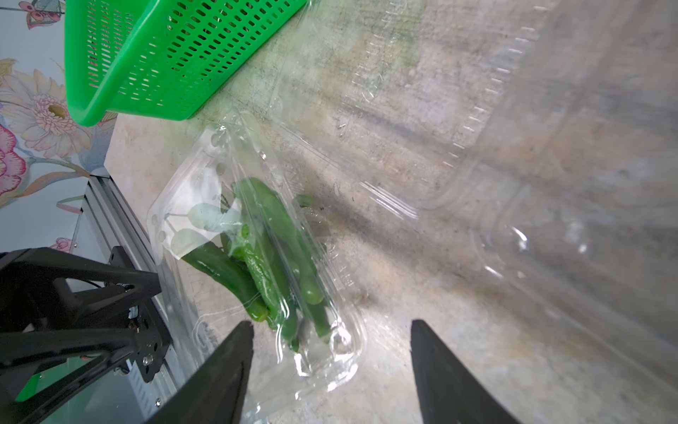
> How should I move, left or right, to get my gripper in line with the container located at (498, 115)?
right
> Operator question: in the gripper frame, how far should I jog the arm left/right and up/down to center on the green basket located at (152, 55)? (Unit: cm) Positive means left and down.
[+15.6, -10.3]
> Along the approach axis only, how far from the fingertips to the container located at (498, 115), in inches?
3.4
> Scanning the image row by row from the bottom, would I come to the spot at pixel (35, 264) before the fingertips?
no
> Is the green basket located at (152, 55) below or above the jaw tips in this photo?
above
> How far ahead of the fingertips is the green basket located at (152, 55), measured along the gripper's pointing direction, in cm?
17.1
